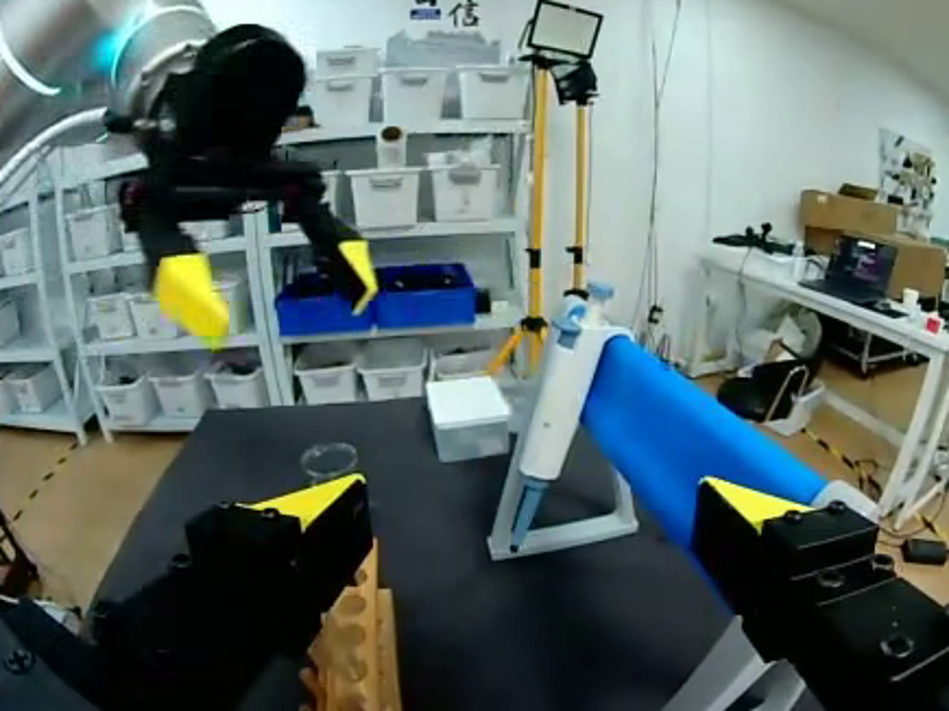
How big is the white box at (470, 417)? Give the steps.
True span ≈ 10.3 cm
Endpoints: (433, 423), (508, 412)
Span in the image = √((508 − 433)² + (423 − 412)²) = 76 px
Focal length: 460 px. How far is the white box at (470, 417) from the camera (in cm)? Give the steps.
Depth = focal length × true span / span in the image = 460 × 10.3 / 76 = 62.3 cm
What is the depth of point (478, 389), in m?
0.677
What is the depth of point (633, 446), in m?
0.248
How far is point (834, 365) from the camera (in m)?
2.775
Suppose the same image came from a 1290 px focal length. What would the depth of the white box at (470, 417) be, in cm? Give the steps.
Depth = focal length × true span / span in the image = 1290 × 10.3 / 76 = 174.8 cm
